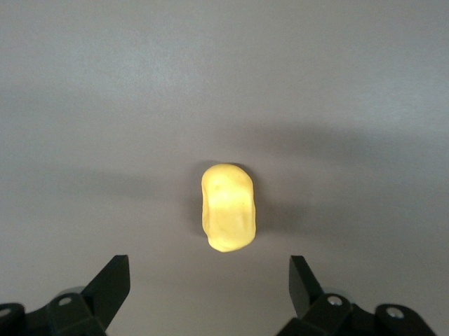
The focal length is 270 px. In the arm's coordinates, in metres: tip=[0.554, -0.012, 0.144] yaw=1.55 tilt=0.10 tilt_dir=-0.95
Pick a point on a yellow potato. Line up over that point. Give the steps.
Yellow potato: pixel (226, 185)
Spot straight below the gripper: (224, 220)
Error right in the image: about 0.003 m
Error up in the image: about 0.034 m
Image right, in the arm's axes = (cos(yaw), sin(yaw)) = (cos(1.55), sin(1.55)) = (0.021, 1.000)
Image up, in the arm's axes = (-sin(yaw), cos(yaw)) = (-1.000, 0.021)
Move = error right * image right + error up * image up = 0.003 * (0.021, 1.000) + 0.034 * (-1.000, 0.021) = (-0.034, 0.004) m
Target = tip + move = (0.554, -0.012) + (-0.034, 0.004) = (0.520, -0.008) m
Length of the move = sqrt((-0.034)^2 + 0.004^2) = 0.034 m
Already lined up (within 0.02 m)? 0.034 >= 0.02, so no
